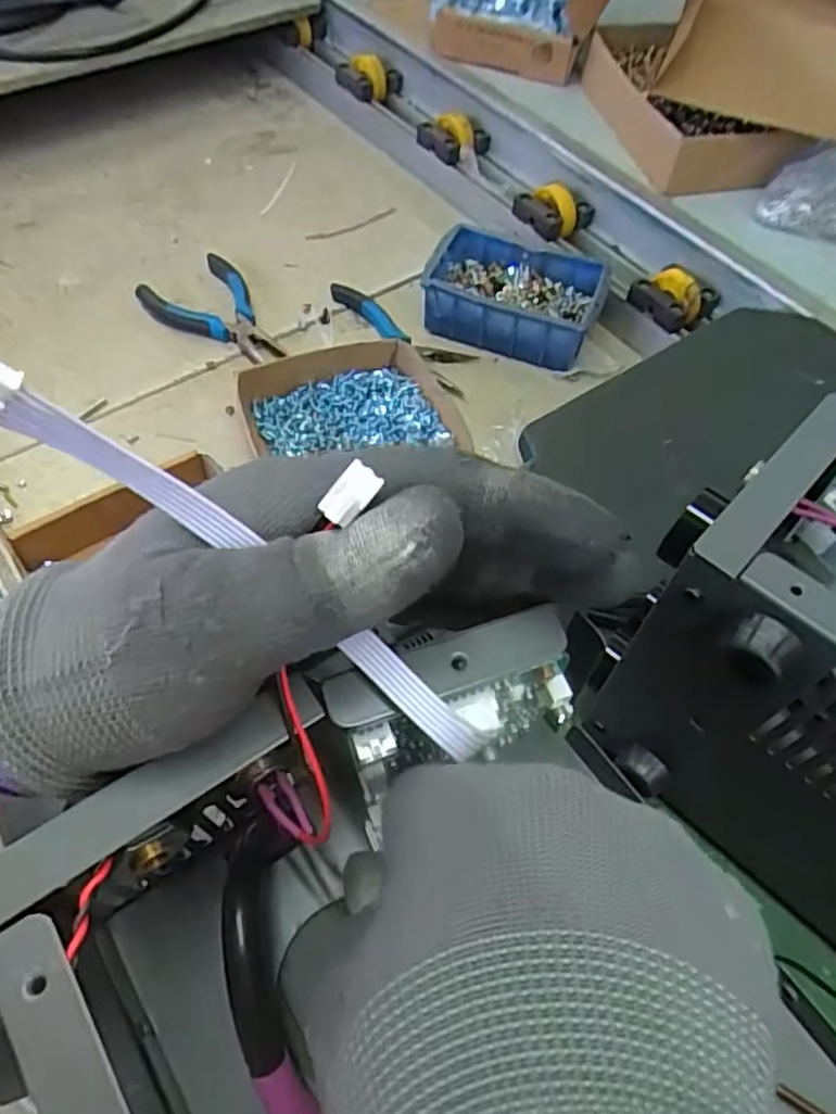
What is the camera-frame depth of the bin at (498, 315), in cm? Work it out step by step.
Edges: (424, 268), (595, 320)
Physical size across the line of sight ≈ 15.6 cm
Apparent size = √((595 − 424)² + (320 − 268)²) = 179 px
Focal length ≈ 730 px
Depth = focal length × physical size / apparent size = 730 × 15.6 / 179 = 63.6 cm
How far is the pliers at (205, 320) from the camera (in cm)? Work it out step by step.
Edges: (207, 258), (263, 360)
Physical size across the line of sight ≈ 10.0 cm
Apparent size = √((263 − 207)² + (360 − 258)²) = 116 px
Depth = focal length × physical size / apparent size = 730 × 10.0 / 116 = 62.9 cm
